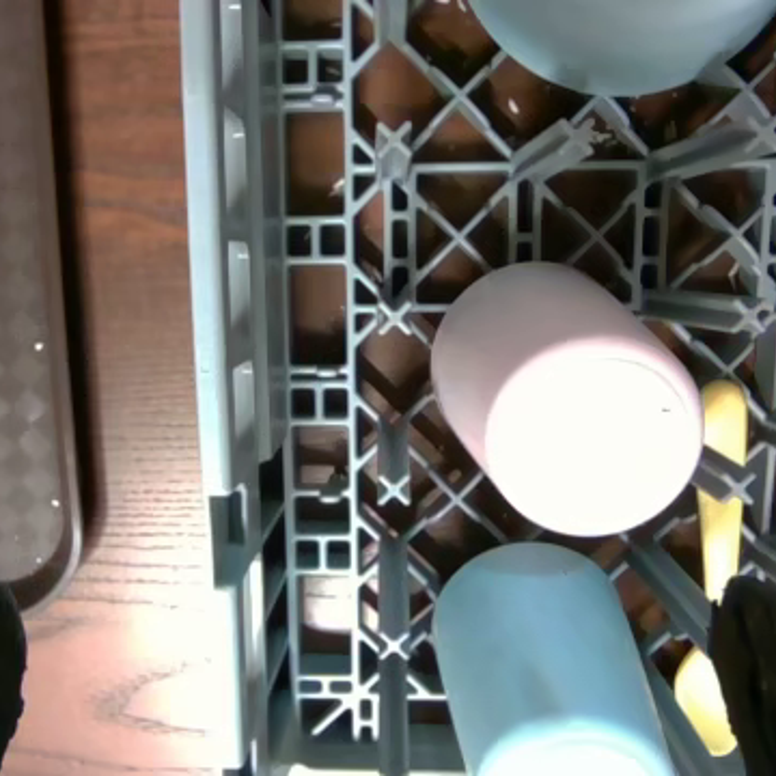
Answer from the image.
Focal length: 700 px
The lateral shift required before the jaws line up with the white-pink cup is 5.4 cm right.
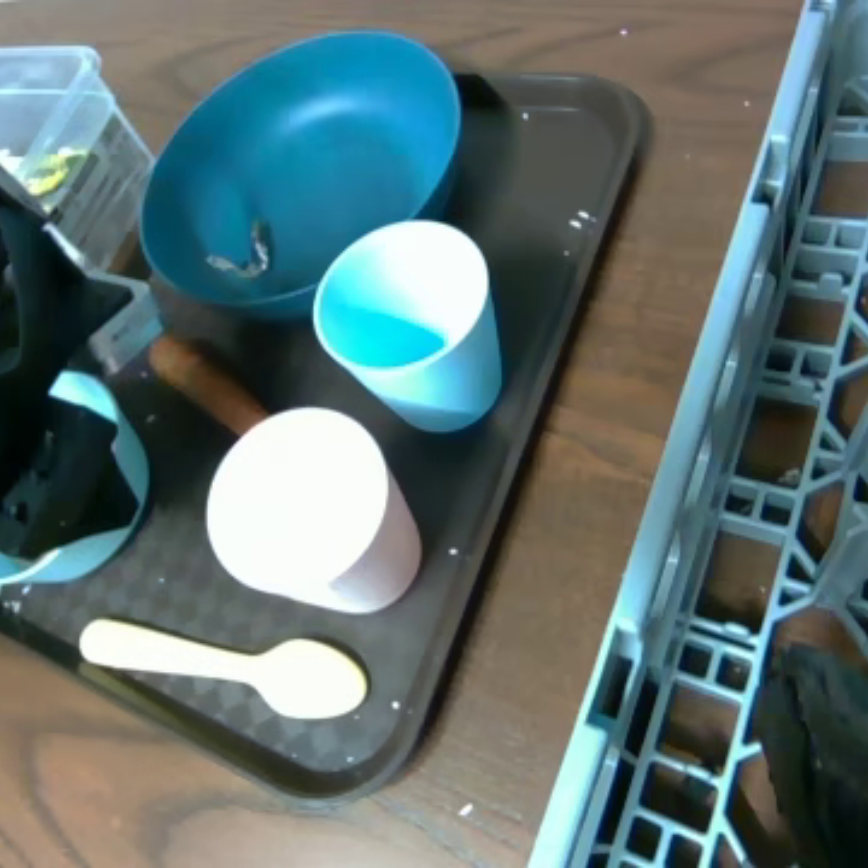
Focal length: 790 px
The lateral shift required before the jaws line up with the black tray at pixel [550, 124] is 10.8 cm right.
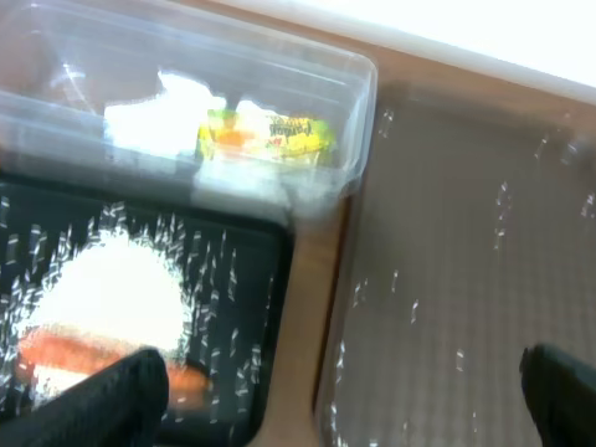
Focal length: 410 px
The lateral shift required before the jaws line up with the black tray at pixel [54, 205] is 24.5 cm left.
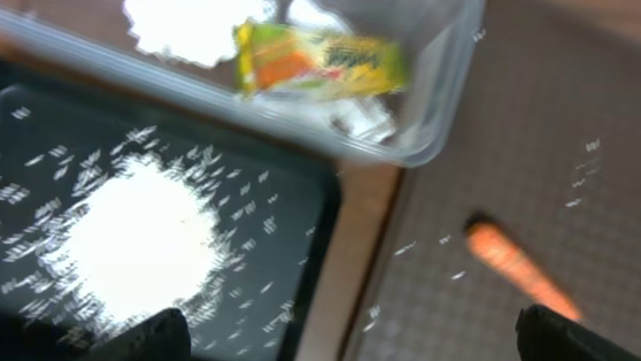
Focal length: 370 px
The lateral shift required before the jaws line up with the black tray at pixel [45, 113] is 22.5 cm left.
